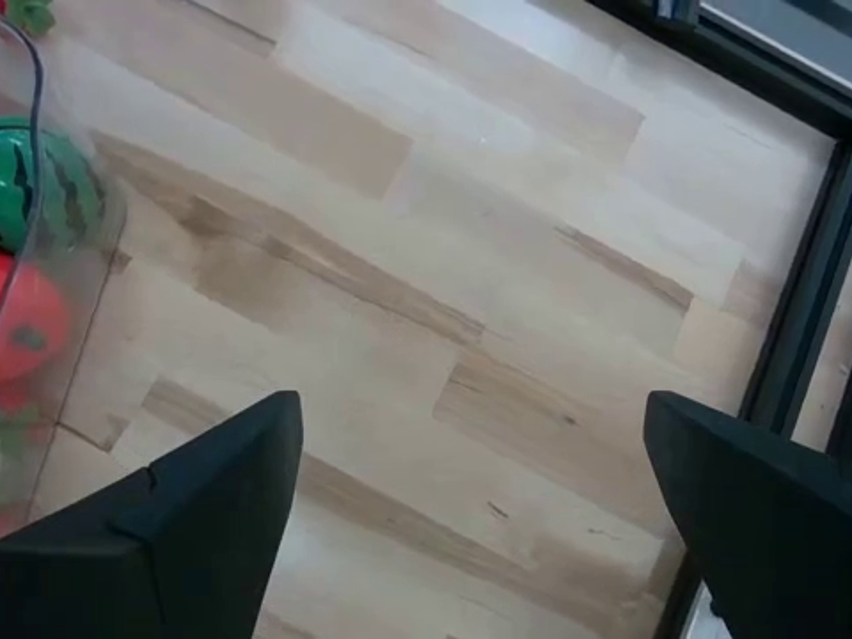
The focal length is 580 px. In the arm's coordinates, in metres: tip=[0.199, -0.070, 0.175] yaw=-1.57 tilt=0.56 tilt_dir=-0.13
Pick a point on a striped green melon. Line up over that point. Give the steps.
Striped green melon: pixel (4, 178)
Going straight down, the gripper lands at: (424, 426)
Error right in the picture: about -0.181 m
Error up in the picture: about 0.099 m
Picture right, in the arm's axes = (cos(yaw), sin(yaw)) = (cos(-1.57), sin(-1.57)) = (0.001, -1.000)
Picture up, in the arm's axes = (-sin(yaw), cos(yaw)) = (1.000, 0.001)
Move = error right * picture right + error up * picture up = -0.181 * (0.001, -1.000) + 0.099 * (1.000, 0.001) = (0.099, 0.181) m
New position = tip + move = (0.199, -0.070) + (0.099, 0.181) = (0.298, 0.111) m
Length of the move = sqrt(0.099^2 + 0.181^2) = 0.206 m
Lined up already (within 0.02 m)? 0.206 >= 0.02, so no
